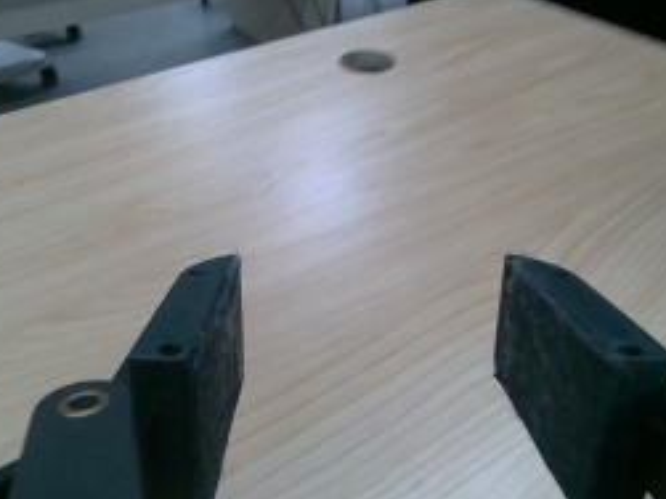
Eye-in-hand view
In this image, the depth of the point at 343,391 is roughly 0.256 meters.
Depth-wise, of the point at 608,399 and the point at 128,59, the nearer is the point at 608,399.
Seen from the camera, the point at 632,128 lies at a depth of 0.434 meters.
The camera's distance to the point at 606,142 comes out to 0.420 meters.
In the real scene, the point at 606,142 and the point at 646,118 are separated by 0.055 meters, point to point.
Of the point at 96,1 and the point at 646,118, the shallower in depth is the point at 646,118.
